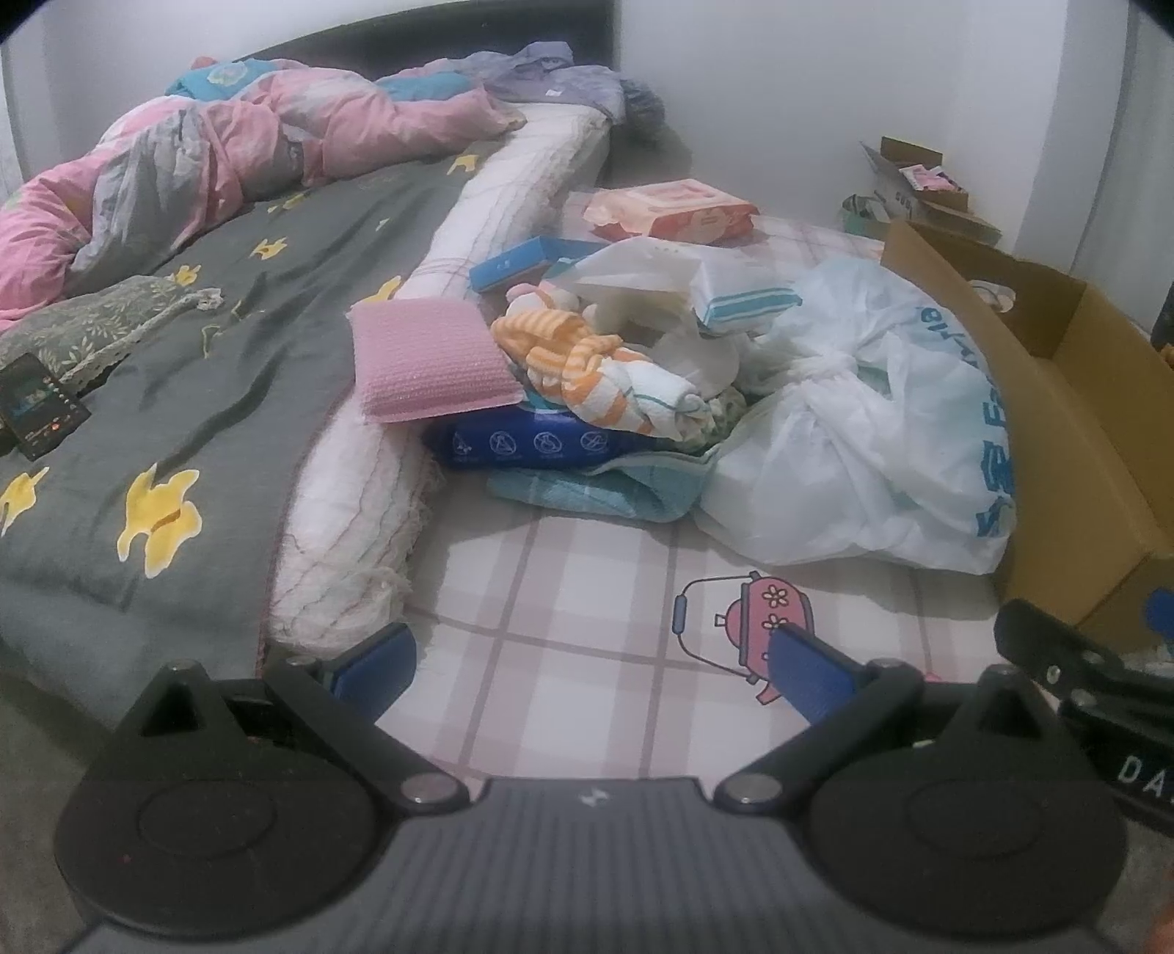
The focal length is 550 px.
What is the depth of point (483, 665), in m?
0.251
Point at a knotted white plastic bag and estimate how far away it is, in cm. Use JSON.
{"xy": [866, 434], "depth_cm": 24.7}
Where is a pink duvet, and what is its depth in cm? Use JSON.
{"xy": [219, 153], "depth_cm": 68.0}
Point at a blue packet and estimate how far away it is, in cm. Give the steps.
Position in the image: (529, 439)
Opposite edges: (539, 396), (539, 468)
Span in the image = 468 − 396 = 72 px
Real span ≈ 4.0 cm
Depth = focal length × real span / span in the image = 550 × 4.0 / 72 = 30.6 cm
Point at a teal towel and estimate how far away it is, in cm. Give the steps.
Position in the image: (594, 495)
Opposite edges: (492, 494), (704, 485)
Span in the image = √((704 − 492)² + (494 − 485)²) = 212 px
Real span ≈ 12.0 cm
Depth = focal length × real span / span in the image = 550 × 12.0 / 212 = 31.1 cm
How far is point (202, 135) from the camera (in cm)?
64.5
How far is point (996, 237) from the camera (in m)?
1.293
